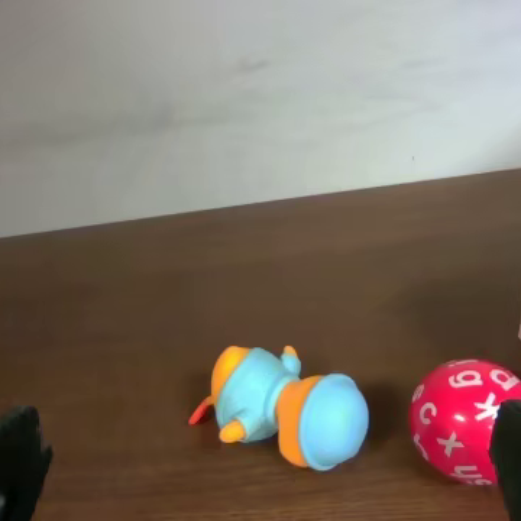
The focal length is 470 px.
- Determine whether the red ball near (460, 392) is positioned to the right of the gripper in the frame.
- Yes.
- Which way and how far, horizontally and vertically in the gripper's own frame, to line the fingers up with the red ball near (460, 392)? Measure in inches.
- Right: 3.8in and down: 3.6in.
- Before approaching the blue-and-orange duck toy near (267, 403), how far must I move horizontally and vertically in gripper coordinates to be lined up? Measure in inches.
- Left: 0.2in and down: 5.0in.
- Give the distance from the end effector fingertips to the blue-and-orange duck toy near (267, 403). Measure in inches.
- 7.6in.
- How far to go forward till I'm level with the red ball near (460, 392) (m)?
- 0.114m.
